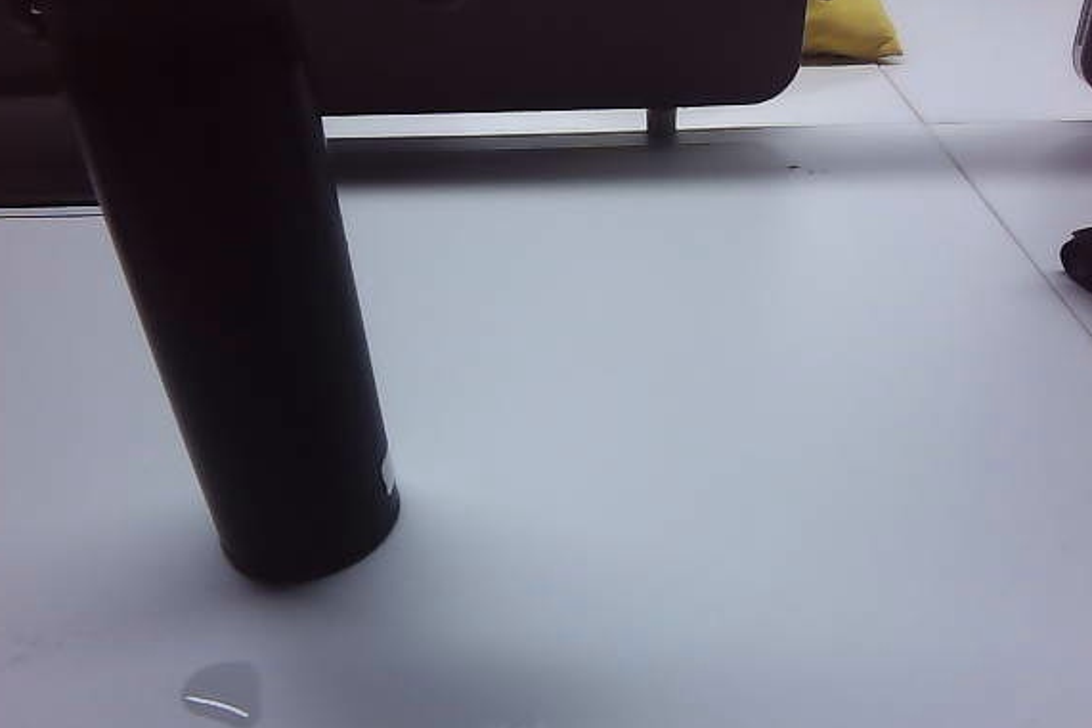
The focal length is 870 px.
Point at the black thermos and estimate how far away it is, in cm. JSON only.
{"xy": [241, 299], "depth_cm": 24.5}
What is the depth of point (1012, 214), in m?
0.536
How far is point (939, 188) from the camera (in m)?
0.577
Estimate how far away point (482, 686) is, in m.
0.265
